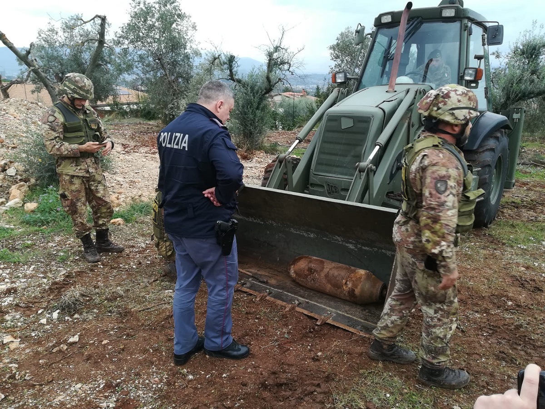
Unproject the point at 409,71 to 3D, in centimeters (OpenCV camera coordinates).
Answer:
(161, -156, 479)

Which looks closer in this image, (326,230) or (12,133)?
(326,230)

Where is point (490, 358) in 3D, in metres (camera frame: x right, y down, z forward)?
(1.58, 1.12, 2.98)

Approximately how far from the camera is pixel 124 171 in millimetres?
8250

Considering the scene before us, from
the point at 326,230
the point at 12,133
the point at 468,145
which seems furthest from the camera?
the point at 12,133

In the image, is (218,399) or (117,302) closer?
(218,399)

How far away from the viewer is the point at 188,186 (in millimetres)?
2650

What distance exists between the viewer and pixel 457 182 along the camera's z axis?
2.30m

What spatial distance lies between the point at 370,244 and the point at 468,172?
119 centimetres

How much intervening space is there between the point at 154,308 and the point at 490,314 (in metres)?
2.97

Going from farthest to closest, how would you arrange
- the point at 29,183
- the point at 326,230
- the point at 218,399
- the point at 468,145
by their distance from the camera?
the point at 29,183 → the point at 468,145 → the point at 326,230 → the point at 218,399

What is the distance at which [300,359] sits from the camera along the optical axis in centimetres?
294

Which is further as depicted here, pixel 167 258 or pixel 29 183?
pixel 29 183

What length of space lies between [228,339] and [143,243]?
8.66 feet

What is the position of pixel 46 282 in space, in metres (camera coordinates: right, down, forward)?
(-2.27, 0.78, 4.11)

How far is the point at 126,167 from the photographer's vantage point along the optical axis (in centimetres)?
859

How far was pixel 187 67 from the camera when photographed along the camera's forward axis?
15.4 meters

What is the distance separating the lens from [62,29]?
59.1 ft

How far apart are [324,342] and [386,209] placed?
112 cm

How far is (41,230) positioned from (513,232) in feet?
20.6

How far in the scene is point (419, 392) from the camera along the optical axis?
2617 mm

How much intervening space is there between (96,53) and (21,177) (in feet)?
29.8

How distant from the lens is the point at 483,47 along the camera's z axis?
5.26 metres
